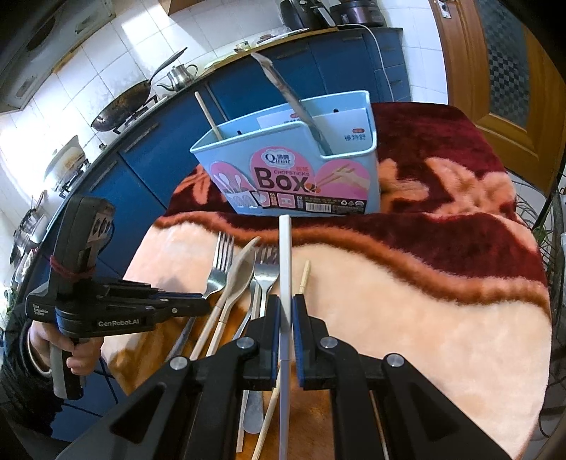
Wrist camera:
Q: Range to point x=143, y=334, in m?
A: Close to 0.220 meters.
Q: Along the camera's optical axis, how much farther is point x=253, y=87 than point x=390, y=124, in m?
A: Roughly 0.357 meters.
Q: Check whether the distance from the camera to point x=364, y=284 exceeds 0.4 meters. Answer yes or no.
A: No
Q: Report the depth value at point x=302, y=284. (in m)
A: Close to 0.181 meters.
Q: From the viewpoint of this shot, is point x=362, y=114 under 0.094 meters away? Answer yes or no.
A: No
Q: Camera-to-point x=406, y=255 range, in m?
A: 0.161 meters or so.
